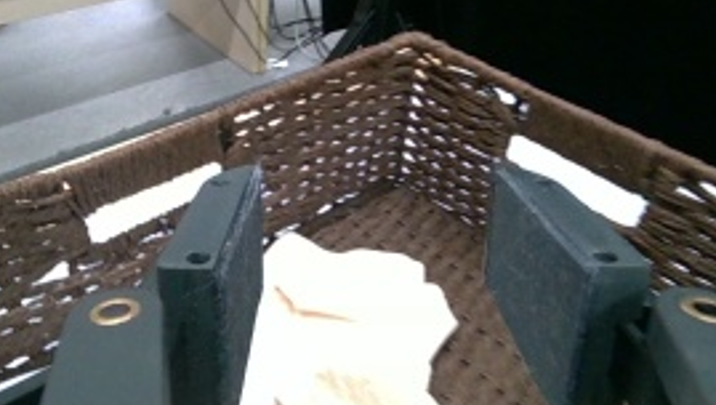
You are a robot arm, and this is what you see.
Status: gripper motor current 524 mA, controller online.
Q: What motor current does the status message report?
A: The status message reports a gripper motor current of 524 mA.
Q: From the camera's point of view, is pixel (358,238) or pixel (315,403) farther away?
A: pixel (358,238)
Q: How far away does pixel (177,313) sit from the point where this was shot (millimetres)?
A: 73
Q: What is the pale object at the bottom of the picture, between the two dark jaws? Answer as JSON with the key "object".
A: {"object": "crumpled cloth"}
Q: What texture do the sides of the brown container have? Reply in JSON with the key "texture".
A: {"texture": "woven"}
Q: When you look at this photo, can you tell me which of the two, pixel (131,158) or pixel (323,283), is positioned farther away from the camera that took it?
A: pixel (323,283)
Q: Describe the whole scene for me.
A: Two dark gripper jaws reach into a brown woven basket that has a crumpled, pale piece of what looks like cloth in it. Behind the basket are a grey surface and some loose cables on the left, and a black area on the right.
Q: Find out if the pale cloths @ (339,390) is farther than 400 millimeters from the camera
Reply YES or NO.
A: NO
